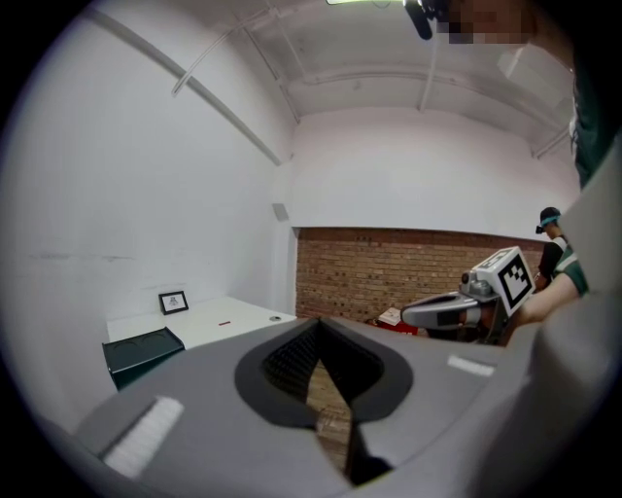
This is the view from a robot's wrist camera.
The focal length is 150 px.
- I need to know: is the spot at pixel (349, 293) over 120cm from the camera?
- yes
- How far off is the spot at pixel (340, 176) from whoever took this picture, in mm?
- I'd say 1499mm.
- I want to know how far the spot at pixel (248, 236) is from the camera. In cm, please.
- 122.7cm or so.
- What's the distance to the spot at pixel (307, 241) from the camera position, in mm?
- Roughly 1775mm.
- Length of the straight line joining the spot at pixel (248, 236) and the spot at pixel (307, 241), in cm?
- ~74.4cm
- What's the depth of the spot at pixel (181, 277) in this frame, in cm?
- Close to 66.9cm.
